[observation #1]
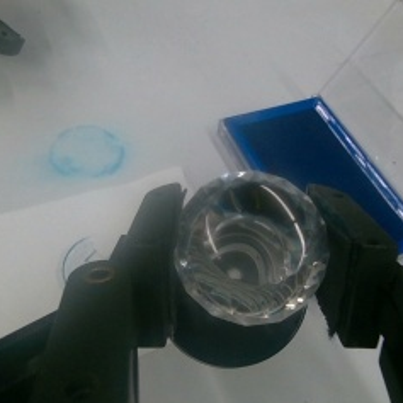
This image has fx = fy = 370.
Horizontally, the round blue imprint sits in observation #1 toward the left.
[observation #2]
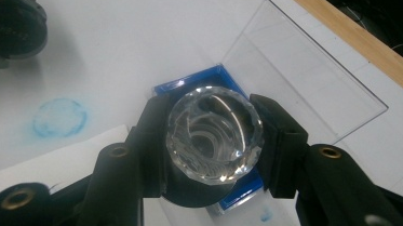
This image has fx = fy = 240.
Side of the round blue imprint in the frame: left.
